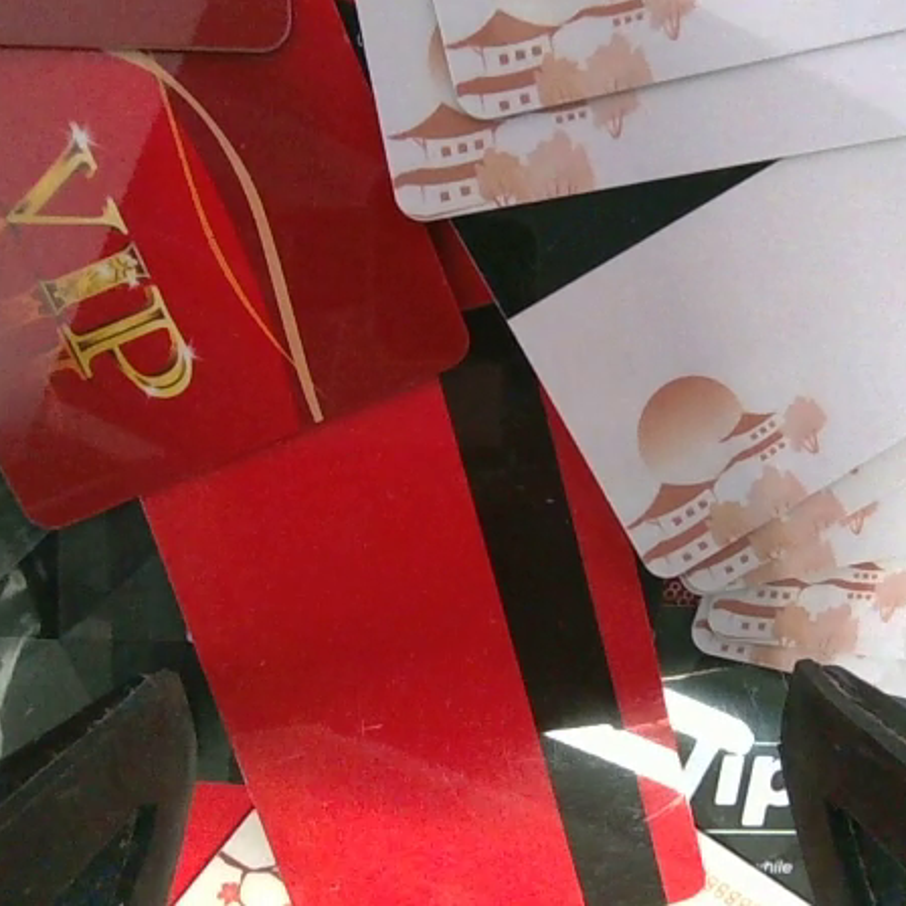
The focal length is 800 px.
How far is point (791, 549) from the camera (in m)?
0.10
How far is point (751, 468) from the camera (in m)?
0.09
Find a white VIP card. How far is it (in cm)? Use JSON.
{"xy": [553, 21], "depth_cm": 8.2}
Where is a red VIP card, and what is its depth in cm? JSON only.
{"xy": [158, 263], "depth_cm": 8.5}
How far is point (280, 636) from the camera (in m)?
0.10
